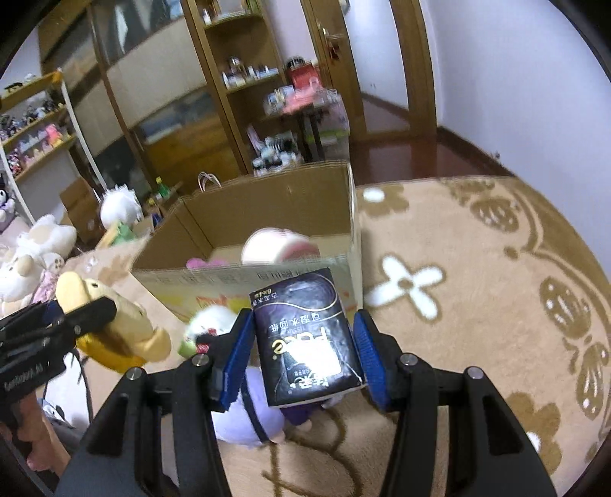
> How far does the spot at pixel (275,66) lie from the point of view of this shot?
about 1.069 meters
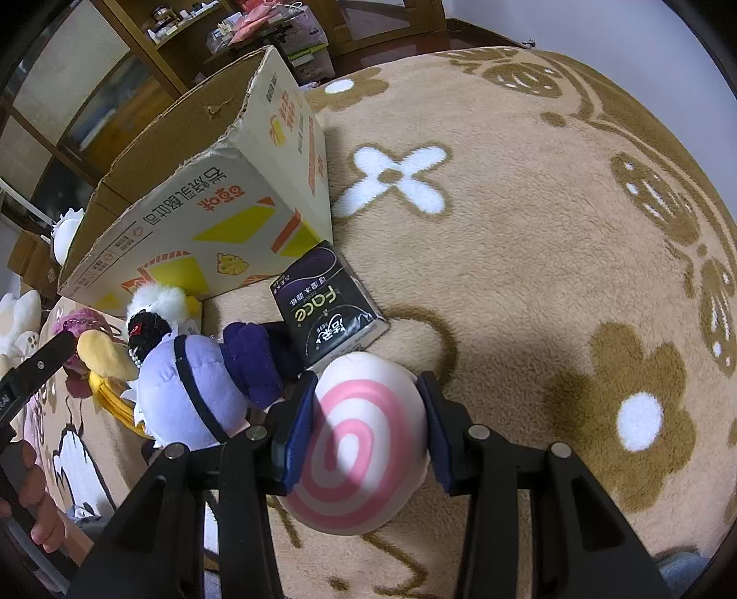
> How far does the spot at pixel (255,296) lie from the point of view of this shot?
about 0.194 meters
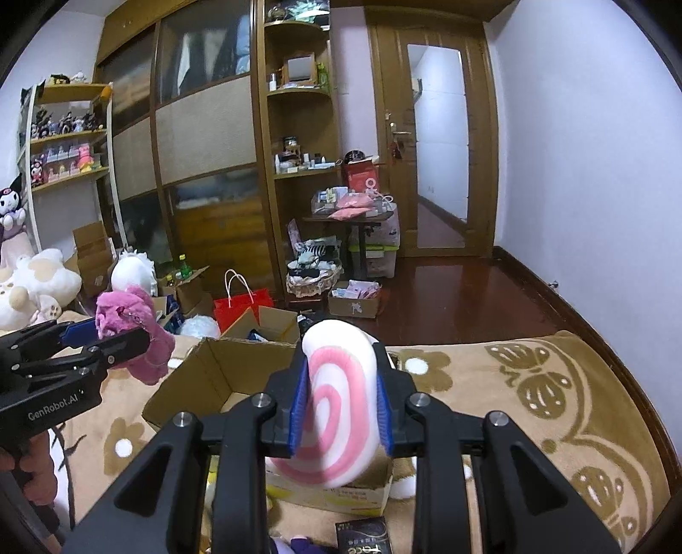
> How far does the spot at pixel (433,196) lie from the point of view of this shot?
about 1.753 meters
